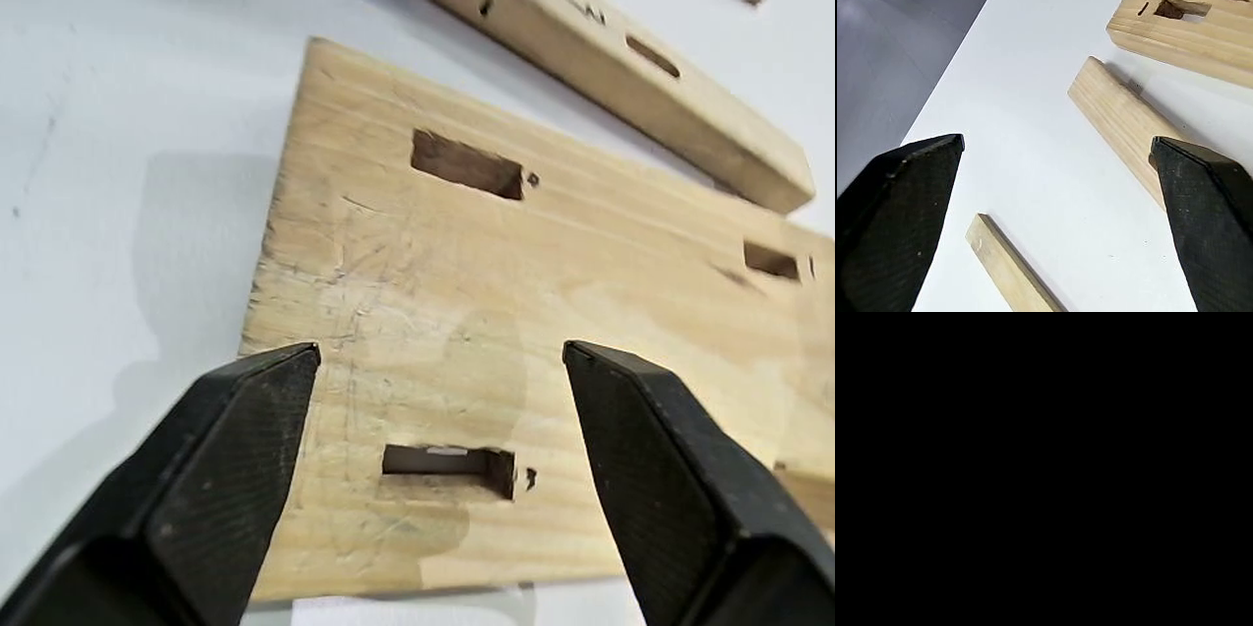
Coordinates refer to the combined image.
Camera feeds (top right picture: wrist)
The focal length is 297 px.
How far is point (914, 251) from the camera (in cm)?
6.8
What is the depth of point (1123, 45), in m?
0.21
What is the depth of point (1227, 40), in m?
0.16
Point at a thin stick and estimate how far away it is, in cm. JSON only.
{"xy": [1015, 279], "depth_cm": 21.7}
